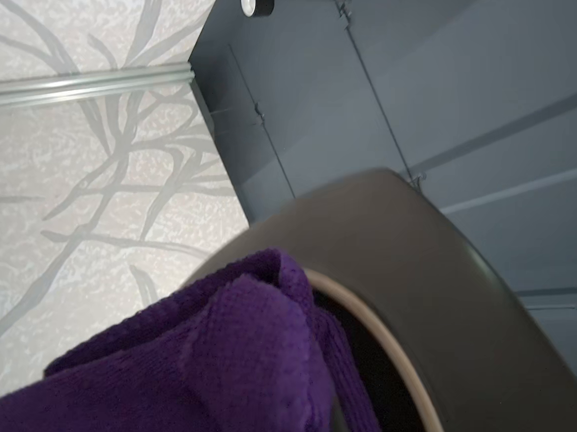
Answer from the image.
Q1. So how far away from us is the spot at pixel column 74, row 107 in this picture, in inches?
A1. 24.6

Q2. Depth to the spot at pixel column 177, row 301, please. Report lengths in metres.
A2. 0.092

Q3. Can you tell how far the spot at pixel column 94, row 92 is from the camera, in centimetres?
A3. 64.1

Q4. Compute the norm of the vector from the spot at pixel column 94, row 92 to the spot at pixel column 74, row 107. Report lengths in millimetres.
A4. 45

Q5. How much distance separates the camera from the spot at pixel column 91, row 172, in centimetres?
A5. 62.1

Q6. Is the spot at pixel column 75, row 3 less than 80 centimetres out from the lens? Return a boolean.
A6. True

